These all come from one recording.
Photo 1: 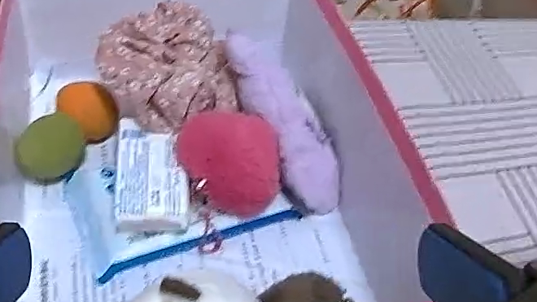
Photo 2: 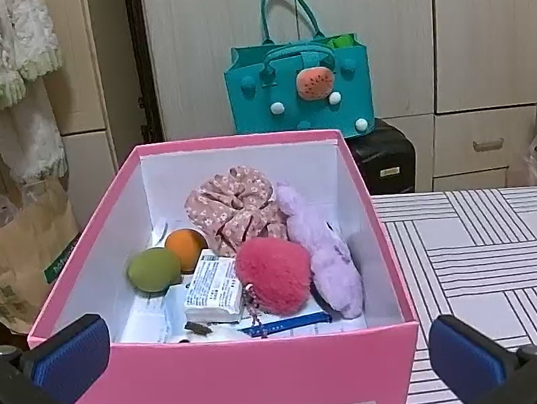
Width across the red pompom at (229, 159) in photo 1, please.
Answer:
roughly 5.4 cm
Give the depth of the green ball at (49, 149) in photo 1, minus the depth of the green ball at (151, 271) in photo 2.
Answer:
-6.0 cm
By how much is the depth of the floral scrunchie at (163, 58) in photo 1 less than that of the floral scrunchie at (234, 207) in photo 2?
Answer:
6.2 cm
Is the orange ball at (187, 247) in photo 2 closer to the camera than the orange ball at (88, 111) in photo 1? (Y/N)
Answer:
N
